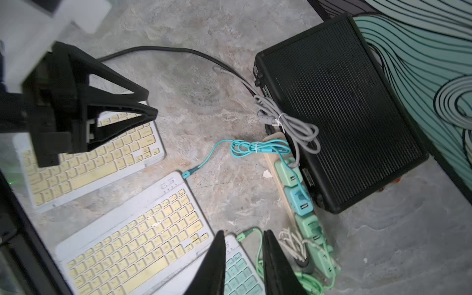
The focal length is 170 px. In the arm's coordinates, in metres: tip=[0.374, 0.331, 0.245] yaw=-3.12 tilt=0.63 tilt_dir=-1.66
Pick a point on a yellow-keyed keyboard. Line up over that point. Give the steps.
Yellow-keyed keyboard: at (138, 249)
Spot straight below the gripper: (231, 194)
Gap right in the picture ≈ -0.169 m
Gap up in the picture ≈ -0.091 m
Picture right, in the arm's axes = (cos(yaw), sin(yaw)) = (cos(-3.12), sin(-3.12)) = (-1.000, -0.022)
Picture up, in the arm's axes = (-sin(yaw), cos(yaw)) = (0.022, -1.000)
Move = gap right · picture right + gap up · picture up = -0.169 · (-1.000, -0.022) + (-0.091) · (0.022, -1.000) = (0.167, 0.095) m
Target = tip + move = (0.374, 0.331) + (0.167, 0.095) = (0.541, 0.426) m
Distance to move = √(0.167² + 0.095²) = 0.192 m
Lined up already (within 0.02 m)? 0.192 ≥ 0.02, so no
